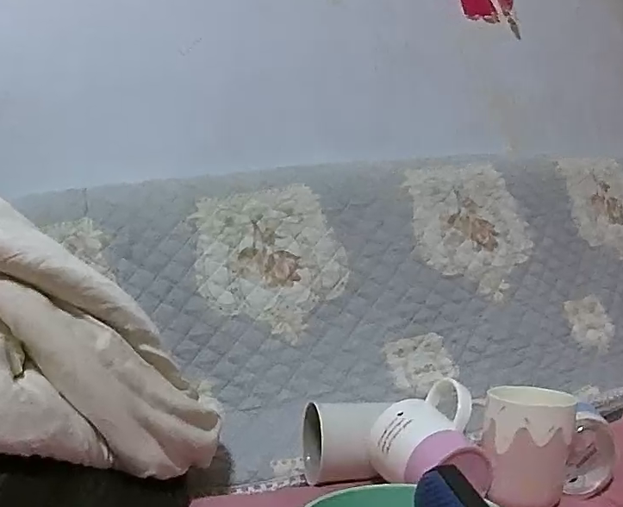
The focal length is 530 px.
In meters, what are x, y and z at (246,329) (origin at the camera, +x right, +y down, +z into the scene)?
(-0.078, 0.092, 0.631)

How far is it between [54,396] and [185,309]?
300 mm

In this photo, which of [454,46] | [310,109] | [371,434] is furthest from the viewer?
[454,46]

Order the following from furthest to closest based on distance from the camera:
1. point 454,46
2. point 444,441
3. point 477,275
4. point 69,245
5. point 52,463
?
point 454,46 > point 477,275 > point 69,245 > point 444,441 > point 52,463

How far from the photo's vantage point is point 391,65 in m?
0.822

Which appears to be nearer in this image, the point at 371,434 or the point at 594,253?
the point at 371,434

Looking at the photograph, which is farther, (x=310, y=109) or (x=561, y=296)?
(x=310, y=109)

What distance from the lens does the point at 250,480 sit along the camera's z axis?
506 mm

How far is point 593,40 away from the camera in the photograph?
3.068 ft

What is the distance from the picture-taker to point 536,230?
2.453 feet

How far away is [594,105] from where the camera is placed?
91.6 cm

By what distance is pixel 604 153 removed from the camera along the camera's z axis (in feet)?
2.984

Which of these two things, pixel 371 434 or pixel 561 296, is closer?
pixel 371 434

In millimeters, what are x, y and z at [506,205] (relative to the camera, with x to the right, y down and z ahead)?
(291, -75, 749)

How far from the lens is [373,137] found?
802 mm

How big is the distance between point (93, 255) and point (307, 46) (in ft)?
1.509

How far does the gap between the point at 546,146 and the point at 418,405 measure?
62.5cm

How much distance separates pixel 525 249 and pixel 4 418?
68.8cm

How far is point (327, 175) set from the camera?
0.714m

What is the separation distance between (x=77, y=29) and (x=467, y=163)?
0.624 metres

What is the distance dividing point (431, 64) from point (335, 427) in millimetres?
629

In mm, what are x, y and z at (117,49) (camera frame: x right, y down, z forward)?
(-280, -321, 735)

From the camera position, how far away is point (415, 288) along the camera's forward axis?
0.683m
